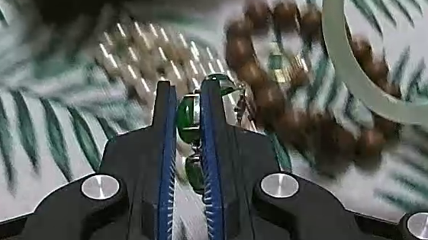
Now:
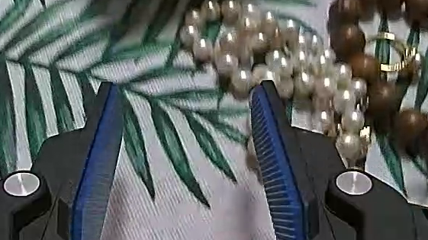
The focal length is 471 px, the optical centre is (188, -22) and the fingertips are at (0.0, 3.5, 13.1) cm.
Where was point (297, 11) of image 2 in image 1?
[196, 31]
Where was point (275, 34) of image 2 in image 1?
[172, 51]
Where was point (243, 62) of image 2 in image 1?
[146, 75]
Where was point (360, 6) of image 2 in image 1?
[252, 24]
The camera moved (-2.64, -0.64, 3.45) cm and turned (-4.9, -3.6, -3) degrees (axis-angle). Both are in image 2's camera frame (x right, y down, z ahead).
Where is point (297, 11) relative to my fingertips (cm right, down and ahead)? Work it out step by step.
Same point in image 1: (196, 31)
Lens distortion: small
Corrected for the turn = (196, 31) rotated by (4.9, 3.6, 3) degrees = (224, -8)
Disparity in x = 224 - 297 = -73 px
Pixels from centre = 224 - 188 = 36 px
Depth = (focal length * move right - pixels from centre * move ahead) / disparity = (471 * (-2.64) - 36 * 3.45) / (-73) = (-1243.44 - 124.2) / (-73) = -1367.64 / (-73) = 18.7 cm
Right of the camera = (x - centre x) * depth / focal length = (297 - 188) * 18.7 / 471 = 4.3 cm
Down from the camera = (y - centre y) * depth / focal length = (11 - (-22)) * 18.7 / 471 = 1.3 cm
From the fingertips = (right, down, depth) - fingertips = (4.3, 1.3, 18.7) - (0.0, 3.5, 13.1) = (4.3, -2.2, 5.6) cm
If I closed now, would that point be between the fingertips? no
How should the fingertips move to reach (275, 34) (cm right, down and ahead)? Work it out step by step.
Same point in image 1: (172, 51)
Lens distortion: small
Corrected for the turn = (172, 51) rotated by (4.9, 3.6, 3) degrees = (199, 10)
Disparity in x = 199 - 275 = -76 px
Pixels from centre = 199 - 188 = 11 px
Depth = (focal length * move right - pixels from centre * move ahead) / disparity = (471 * (-2.64) - 11 * 3.45) / (-76) = (-1243.44 - 37.95) / (-76) = -1281.39 / (-76) = 16.9 cm
Right of the camera = (x - centre x) * depth / focal length = (275 - 188) * 16.9 / 471 = 3.1 cm
Down from the camera = (y - centre y) * depth / focal length = (34 - (-22)) * 16.9 / 471 = 2.0 cm
From the fingertips = (right, down, depth) - fingertips = (3.1, 2.0, 16.9) - (0.0, 3.5, 13.1) = (3.1, -1.5, 3.8) cm
If I closed now, would that point be between the fingertips? no
